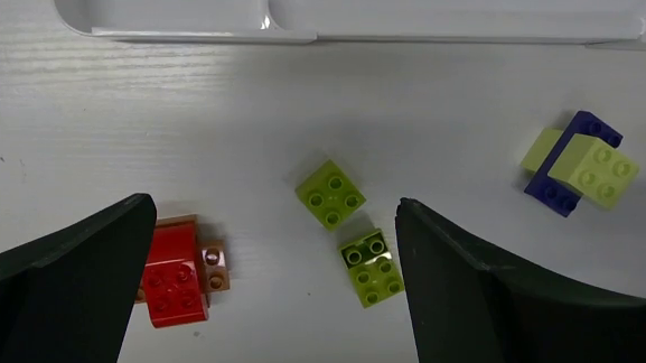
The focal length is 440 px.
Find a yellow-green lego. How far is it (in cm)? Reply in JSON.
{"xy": [590, 166], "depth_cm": 26.0}
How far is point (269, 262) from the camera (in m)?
0.299
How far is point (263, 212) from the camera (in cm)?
29.2
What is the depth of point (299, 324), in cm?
31.1
